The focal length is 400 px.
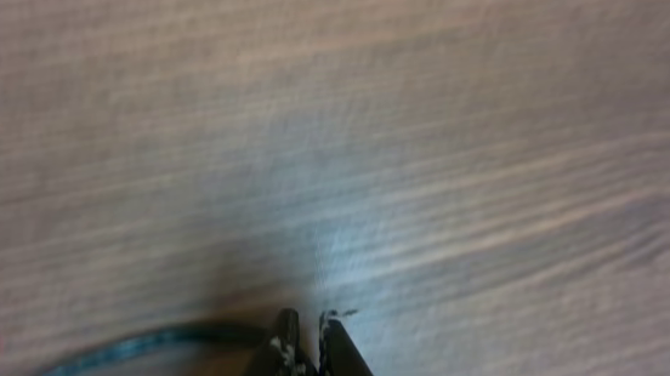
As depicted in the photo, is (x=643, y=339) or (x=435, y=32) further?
(x=435, y=32)

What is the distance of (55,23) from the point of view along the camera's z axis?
0.137 meters

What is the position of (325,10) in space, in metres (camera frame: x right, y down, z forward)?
(-0.004, -0.069, 0.155)

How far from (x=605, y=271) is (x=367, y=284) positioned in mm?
83

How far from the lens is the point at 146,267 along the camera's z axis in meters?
0.117

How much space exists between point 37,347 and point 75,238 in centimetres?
3.2

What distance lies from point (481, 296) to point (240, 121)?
99mm

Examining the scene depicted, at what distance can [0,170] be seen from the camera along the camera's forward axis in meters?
0.119

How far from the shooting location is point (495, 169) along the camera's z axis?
0.472 feet

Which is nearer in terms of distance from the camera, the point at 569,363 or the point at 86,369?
the point at 86,369

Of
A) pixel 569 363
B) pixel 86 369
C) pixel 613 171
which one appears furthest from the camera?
pixel 613 171

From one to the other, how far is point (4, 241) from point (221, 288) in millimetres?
67

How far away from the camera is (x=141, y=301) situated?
11.4cm

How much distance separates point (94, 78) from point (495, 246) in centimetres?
15.0

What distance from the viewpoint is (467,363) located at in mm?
122

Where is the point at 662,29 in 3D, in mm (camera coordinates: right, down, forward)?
(139, -67, 175)

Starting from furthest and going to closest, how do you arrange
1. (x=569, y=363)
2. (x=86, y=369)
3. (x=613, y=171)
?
1. (x=613, y=171)
2. (x=569, y=363)
3. (x=86, y=369)

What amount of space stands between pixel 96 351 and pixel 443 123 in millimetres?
135

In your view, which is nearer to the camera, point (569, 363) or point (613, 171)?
point (569, 363)

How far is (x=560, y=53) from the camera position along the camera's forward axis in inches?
6.45

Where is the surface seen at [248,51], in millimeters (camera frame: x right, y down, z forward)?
(-32, -50, 145)

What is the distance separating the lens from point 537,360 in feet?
0.411

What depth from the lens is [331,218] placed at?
130 mm
